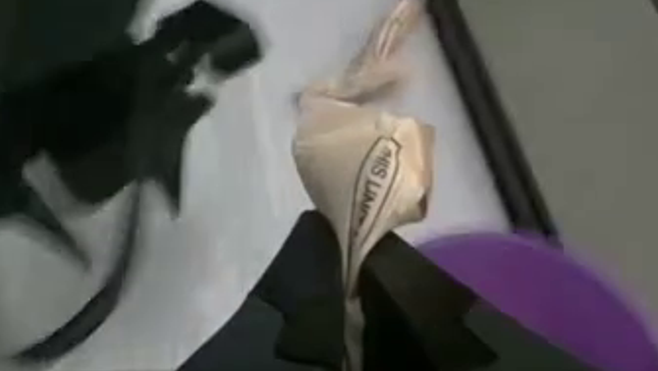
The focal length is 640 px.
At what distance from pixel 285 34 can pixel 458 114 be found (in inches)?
5.55

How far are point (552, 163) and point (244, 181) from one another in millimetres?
1218

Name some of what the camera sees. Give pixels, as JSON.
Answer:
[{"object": "pale tan twisted-wrapper sweet", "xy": [360, 161]}]

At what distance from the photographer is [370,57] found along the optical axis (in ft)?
1.528

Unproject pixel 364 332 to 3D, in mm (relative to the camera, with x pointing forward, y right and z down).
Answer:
(89, 5, 20)

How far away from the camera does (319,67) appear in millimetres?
466

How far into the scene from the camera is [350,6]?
497mm

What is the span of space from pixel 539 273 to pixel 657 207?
4.348 feet

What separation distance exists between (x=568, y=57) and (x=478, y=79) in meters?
1.296

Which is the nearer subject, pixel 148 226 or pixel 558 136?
pixel 148 226

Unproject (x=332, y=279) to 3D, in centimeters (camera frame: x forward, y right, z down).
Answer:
(8.1, 0.0, 1.2)

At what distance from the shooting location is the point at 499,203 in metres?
0.442

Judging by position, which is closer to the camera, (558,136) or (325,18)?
(325,18)

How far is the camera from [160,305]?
14.78 inches

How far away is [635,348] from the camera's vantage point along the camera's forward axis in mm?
310

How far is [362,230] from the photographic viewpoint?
97 millimetres

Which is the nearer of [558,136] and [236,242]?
[236,242]

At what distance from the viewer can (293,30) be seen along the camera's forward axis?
478 millimetres
